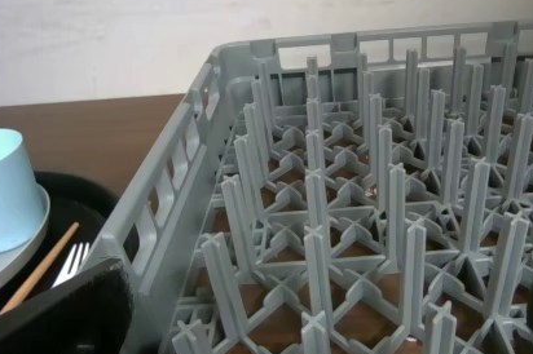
Question: To line up with the pale round plate at x=5, y=264, does the gripper go right or left?
(a) left
(b) right
Answer: (a) left

Question: Does a forward translation of 0.08m carry the gripper's fingertips past the point level with the pale round plate at x=5, y=264?
(a) No
(b) Yes
Answer: (a) No

